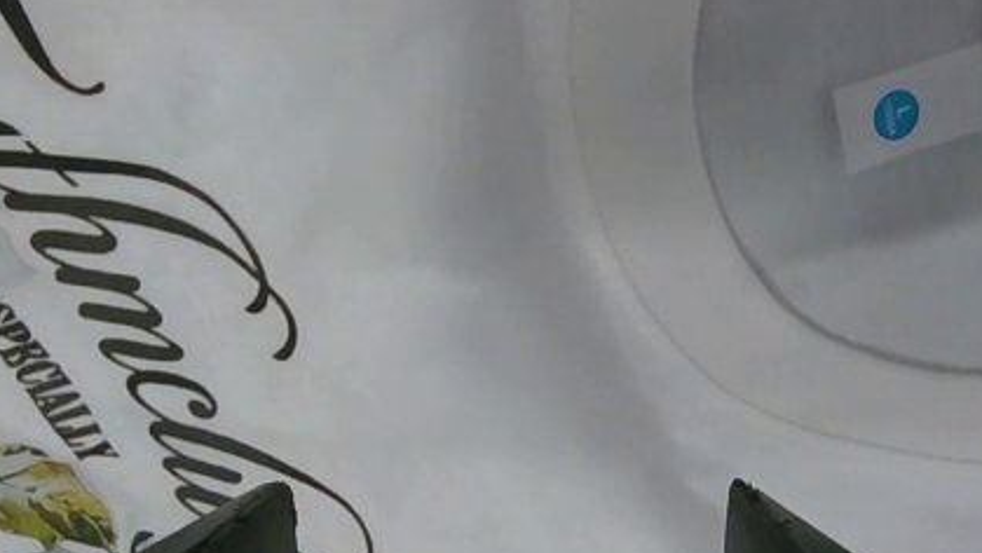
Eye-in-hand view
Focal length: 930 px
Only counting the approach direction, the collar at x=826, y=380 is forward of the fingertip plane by 4.8 cm.
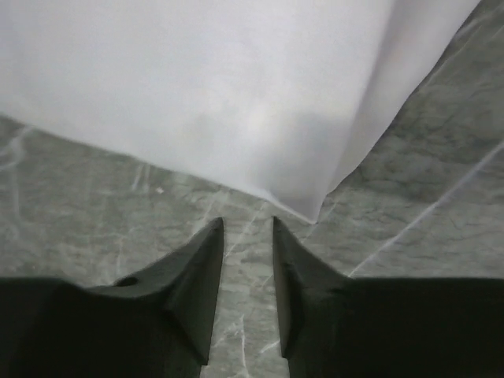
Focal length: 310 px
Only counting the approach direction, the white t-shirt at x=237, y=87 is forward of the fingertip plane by 3.5 cm.
